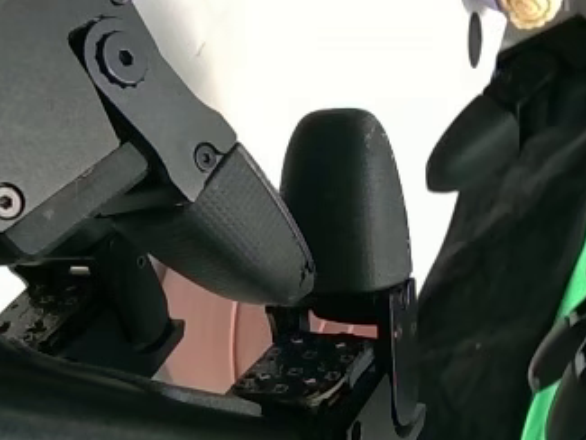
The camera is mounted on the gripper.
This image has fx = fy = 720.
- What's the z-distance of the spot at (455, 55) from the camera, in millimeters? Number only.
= 695
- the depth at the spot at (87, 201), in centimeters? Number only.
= 8.8
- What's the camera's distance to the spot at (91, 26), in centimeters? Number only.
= 9.1
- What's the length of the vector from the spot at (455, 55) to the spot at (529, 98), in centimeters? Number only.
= 44.5
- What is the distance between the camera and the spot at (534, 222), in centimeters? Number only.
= 93.1
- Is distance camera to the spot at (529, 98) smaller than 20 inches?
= yep
